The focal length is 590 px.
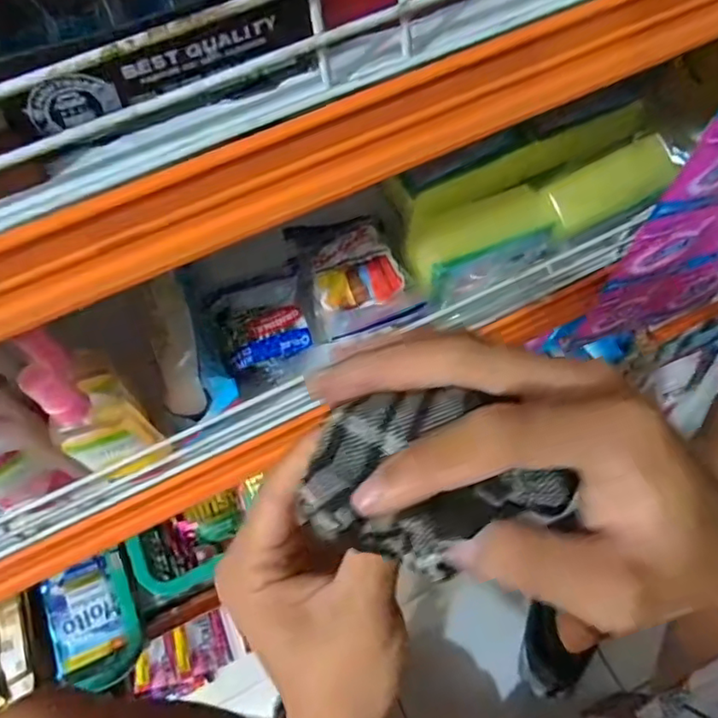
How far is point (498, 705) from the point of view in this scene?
0.882 m

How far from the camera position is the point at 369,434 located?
7.50 inches

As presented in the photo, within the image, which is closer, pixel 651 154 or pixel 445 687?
pixel 651 154

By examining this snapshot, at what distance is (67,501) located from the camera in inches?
15.40

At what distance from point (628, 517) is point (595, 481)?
0.052ft

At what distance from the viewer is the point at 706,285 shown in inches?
20.41

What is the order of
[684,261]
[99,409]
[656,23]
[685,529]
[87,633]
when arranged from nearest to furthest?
[685,529] < [656,23] < [99,409] < [684,261] < [87,633]

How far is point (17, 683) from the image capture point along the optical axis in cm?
55.5

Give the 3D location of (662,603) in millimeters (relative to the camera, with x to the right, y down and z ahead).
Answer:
(94, 76, 186)

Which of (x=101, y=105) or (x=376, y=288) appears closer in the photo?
(x=101, y=105)

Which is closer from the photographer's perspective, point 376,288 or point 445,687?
point 376,288

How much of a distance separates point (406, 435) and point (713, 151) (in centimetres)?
28.3

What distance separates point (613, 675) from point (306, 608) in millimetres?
824

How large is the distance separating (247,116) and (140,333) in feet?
0.799

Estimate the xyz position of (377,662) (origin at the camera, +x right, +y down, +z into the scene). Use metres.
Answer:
(0.007, 0.114, 0.224)

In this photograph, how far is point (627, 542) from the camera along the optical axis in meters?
0.186

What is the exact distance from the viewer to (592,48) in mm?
276

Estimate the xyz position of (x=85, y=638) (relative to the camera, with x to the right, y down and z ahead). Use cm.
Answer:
(-26.2, 26.8, 57.1)

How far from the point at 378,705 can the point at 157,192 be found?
218mm

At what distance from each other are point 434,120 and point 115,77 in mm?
140

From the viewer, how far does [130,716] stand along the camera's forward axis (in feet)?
1.347

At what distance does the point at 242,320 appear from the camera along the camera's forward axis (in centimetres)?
44.3

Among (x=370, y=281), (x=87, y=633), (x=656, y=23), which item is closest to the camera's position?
(x=656, y=23)
